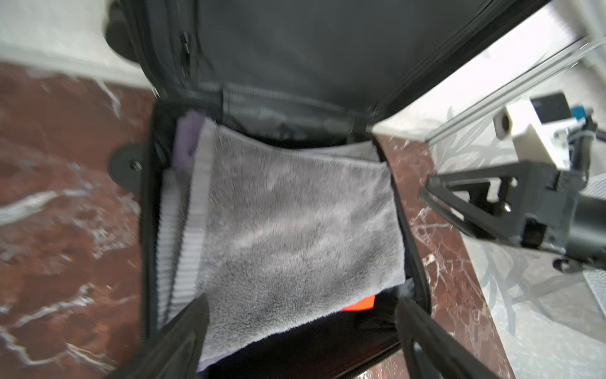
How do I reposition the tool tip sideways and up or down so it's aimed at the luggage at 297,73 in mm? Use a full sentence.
Centering the claw on the luggage at 297,73 means moving it 2 millimetres to the left and 89 millimetres up.
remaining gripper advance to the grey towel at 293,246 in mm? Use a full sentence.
The remaining forward travel before the fingers are even with the grey towel at 293,246 is 133 millimetres.
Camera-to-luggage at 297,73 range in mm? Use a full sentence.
From the lens, the luggage at 297,73 is about 285 millimetres away.
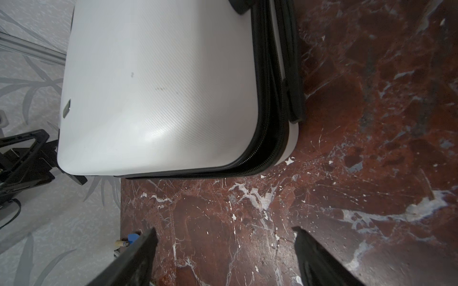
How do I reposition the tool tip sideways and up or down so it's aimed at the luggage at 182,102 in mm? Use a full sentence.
Centering the claw on the luggage at 182,102 means moving it 23 millimetres to the left and 65 millimetres up.
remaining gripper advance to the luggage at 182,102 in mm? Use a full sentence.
The remaining forward travel before the fingers are even with the luggage at 182,102 is 35 millimetres.
